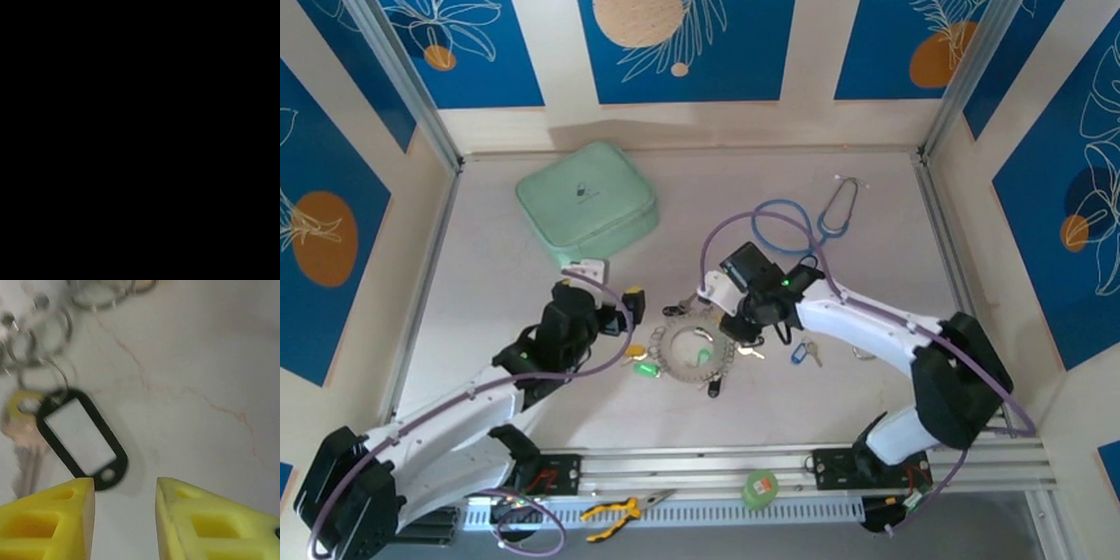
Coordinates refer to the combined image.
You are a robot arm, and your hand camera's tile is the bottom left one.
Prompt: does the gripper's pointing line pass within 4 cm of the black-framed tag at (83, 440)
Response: Yes

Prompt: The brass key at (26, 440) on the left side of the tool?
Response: Yes

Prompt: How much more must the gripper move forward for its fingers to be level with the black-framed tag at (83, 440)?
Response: 3.2 cm

